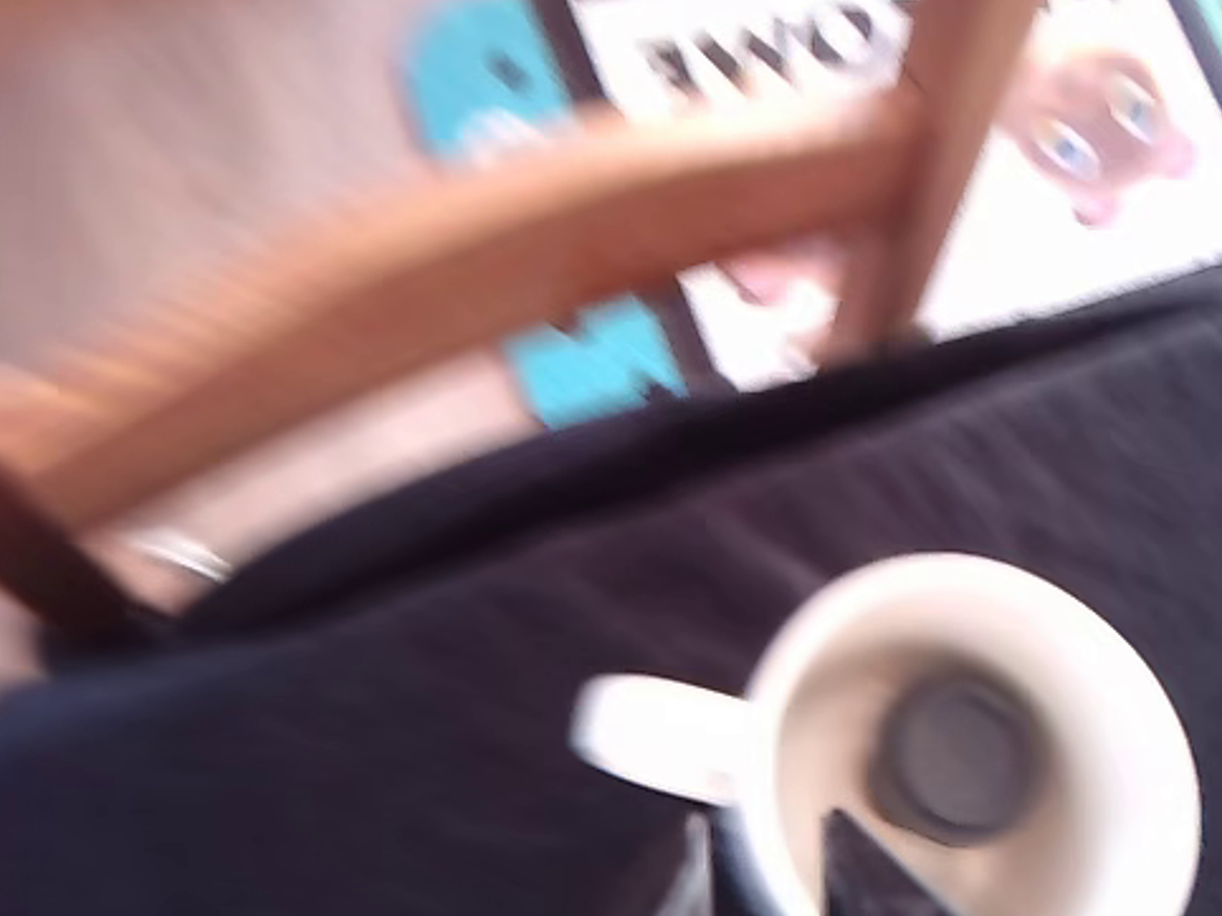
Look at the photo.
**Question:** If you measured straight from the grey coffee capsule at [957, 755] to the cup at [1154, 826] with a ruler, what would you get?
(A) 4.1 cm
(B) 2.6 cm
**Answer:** (A) 4.1 cm

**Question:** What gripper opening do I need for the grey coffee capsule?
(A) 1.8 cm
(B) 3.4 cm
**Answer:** (B) 3.4 cm

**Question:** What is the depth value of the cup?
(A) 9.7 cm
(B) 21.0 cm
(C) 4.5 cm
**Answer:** (B) 21.0 cm

